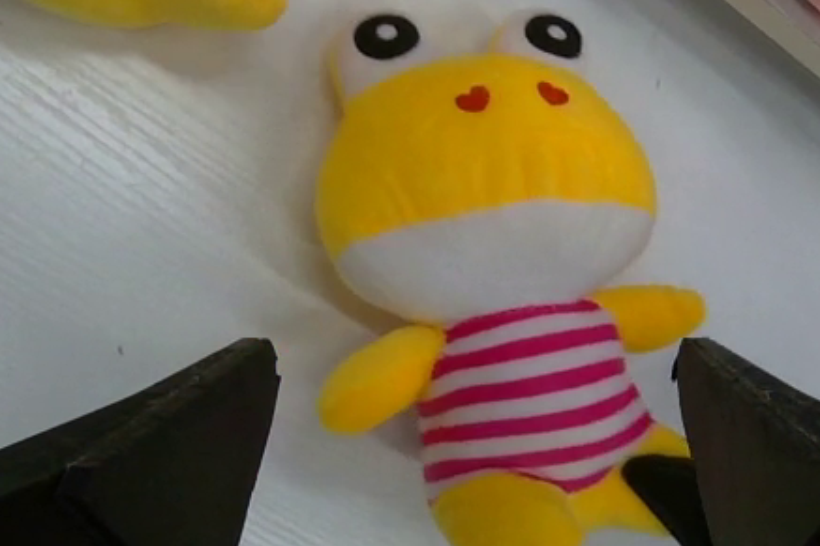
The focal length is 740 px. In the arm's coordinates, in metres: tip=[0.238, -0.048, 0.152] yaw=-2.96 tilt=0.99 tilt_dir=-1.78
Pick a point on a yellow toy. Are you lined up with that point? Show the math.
Yellow toy: at (485, 196)
Where the gripper would land if lowered straight down: (295, 316)
Offset right in the picture ≈ 0.038 m
Offset up in the picture ≈ 0.040 m
Picture right, in the arm's axes = (cos(yaw), sin(yaw)) = (cos(-2.96), sin(-2.96)) = (-0.984, -0.181)
Picture up, in the arm's axes = (-sin(yaw), cos(yaw)) = (0.181, -0.984)
Move = offset right × picture right + offset up × picture up = 0.038 × (-0.984, -0.181) + 0.040 × (0.181, -0.984) = (-0.030, -0.046) m
Goal = tip + move = (0.238, -0.048) + (-0.030, -0.046) = (0.208, -0.094) m
Length of the move = √((-0.030)² + (-0.046)²) = 0.055 m
Lined up (within 0.02 m)? 0.055 ≥ 0.02, so no
